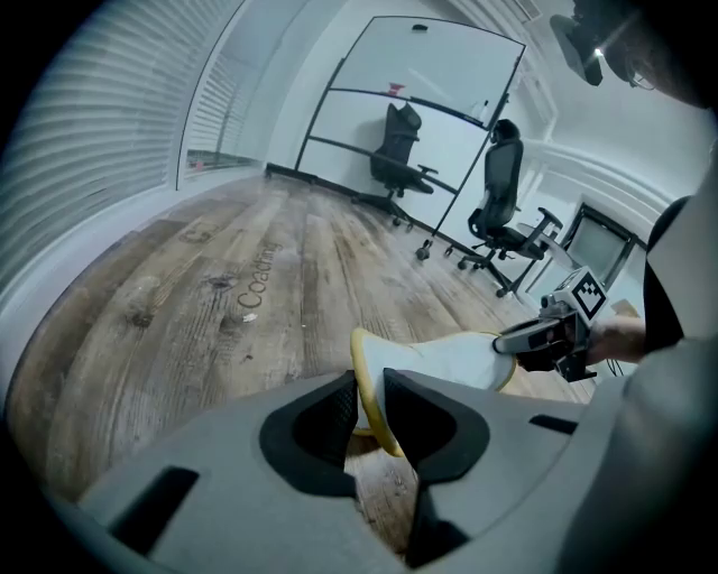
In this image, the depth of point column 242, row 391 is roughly 0.125 m.
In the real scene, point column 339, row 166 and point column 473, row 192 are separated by 1.783 m, point to point.
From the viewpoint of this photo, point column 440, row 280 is 0.638 m away.
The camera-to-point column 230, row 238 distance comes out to 0.292 m.
